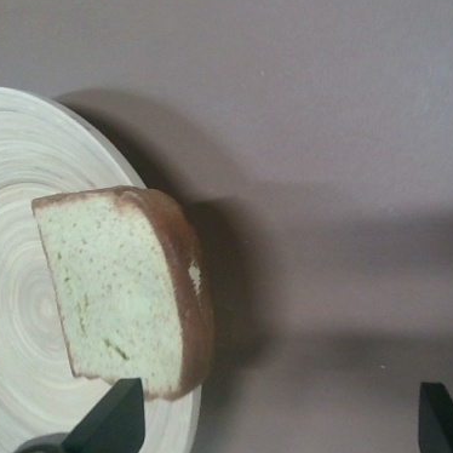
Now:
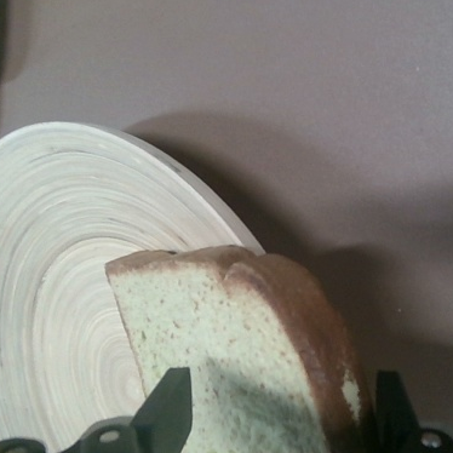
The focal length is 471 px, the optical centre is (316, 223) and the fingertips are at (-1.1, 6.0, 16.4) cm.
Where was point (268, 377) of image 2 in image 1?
[143, 267]
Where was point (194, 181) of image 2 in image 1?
[101, 138]
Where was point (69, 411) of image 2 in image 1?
out of view
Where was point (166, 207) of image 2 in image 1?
[80, 158]
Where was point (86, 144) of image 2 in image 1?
[18, 106]
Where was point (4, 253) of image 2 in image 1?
out of view
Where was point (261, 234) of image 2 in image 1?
[151, 183]
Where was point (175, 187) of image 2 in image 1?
[87, 142]
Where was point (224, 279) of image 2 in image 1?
[118, 202]
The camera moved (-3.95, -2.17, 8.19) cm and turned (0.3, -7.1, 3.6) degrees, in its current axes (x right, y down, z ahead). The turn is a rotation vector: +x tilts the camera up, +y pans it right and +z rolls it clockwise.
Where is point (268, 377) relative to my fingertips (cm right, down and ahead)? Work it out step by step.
In image 1: (143, 267)
Lens distortion: small
Corrected for the turn = (143, 267) rotated by (-0.3, 7.1, -3.6) degrees = (210, 276)
Parallax in y = 276 − 377 = -101 px
Pixels from centre = 276 − 223 = 53 px
Depth = (focal length × move down − pixels from centre × move ahead) / parallax = (471 × (-2.17) − 53 × 8.19) / (-101) = (-1022.07 − 434.07) / (-101) = -1456.14 / (-101) = 14.4 cm
Right of the camera = (x − centre x) × depth / focal length = (268 − 316) × 14.4 / 471 = -1.5 cm
Down from the camera = (y − centre y) × depth / focal length = (377 − 223) × 14.4 / 471 = 4.7 cm
Offset = (right, down, depth) − fingertips = (-1.5, 4.7, 14.4) − (-1.1, 6.0, 16.4) = (-0.4, -1.3, -2.0) cm
Would closing now pinch that exact spot? maybe
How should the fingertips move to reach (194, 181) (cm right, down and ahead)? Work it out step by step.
In image 1: (101, 138)
Lens distortion: small, but there's too little parallax to triangulate reliably
Depth by eye ≈ 18.9 cm
Right of the camera = (x − centre x) × depth / focal length = (194 − 316) × 18.9 / 471 = -4.9 cm
Down from the camera = (y − centre y) × depth / focal length = (181 − 223) × 18.9 / 471 = -1.7 cm
Offset = (right, down, depth) − fingertips = (-4.9, -1.7, 18.9) − (-1.1, 6.0, 16.4) = (-3.8, -7.7, 2.5) cm
Would closing now pinch that exact spot? no
